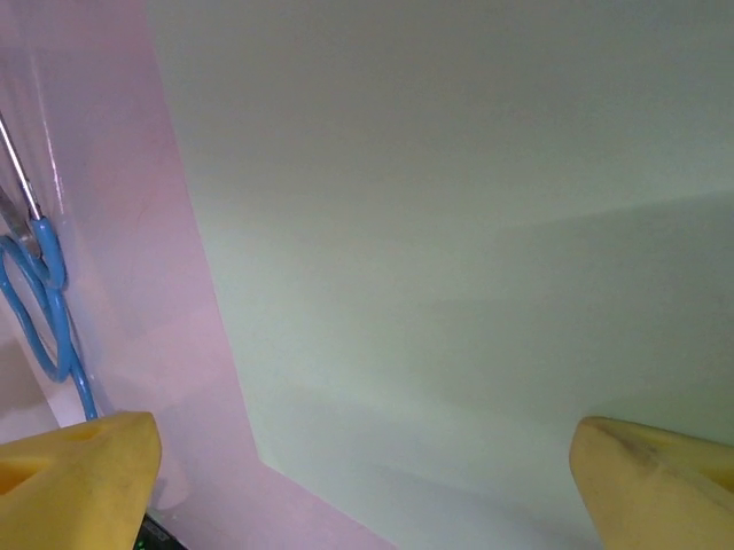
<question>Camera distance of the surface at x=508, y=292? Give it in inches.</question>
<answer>Maybe 3.5 inches.</answer>
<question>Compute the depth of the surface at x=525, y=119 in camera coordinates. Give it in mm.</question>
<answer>About 76 millimetres from the camera.</answer>
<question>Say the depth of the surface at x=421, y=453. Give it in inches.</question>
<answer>I'd estimate 4.9 inches.</answer>
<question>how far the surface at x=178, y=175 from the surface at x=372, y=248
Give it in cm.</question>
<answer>Roughly 8.6 centimetres.</answer>
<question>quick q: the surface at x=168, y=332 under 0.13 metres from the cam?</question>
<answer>No</answer>
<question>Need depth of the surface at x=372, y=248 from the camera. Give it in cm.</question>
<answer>I'd say 10.9 centimetres.</answer>
